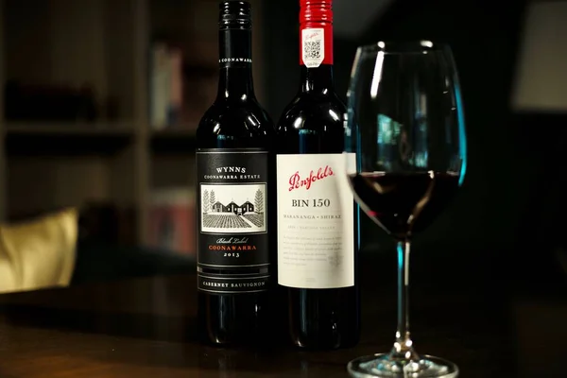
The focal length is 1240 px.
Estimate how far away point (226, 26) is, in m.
1.052
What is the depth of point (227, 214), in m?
1.015
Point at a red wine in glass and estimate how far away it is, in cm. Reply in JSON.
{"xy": [403, 198], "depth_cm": 95.4}
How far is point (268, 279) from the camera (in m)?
1.034
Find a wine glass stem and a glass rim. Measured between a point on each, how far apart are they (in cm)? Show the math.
Wine glass stem: pixel (403, 306), depth ≈ 94.2 cm
Glass rim: pixel (403, 46), depth ≈ 94.0 cm
Gap across the image ≈ 19.7 cm
Depth gap = 94.2 − 94.0 = 0.2 cm
Total distance = √(gap across the image² + depth gap²) = √(19.7² + 0.2²) = 19.7 cm
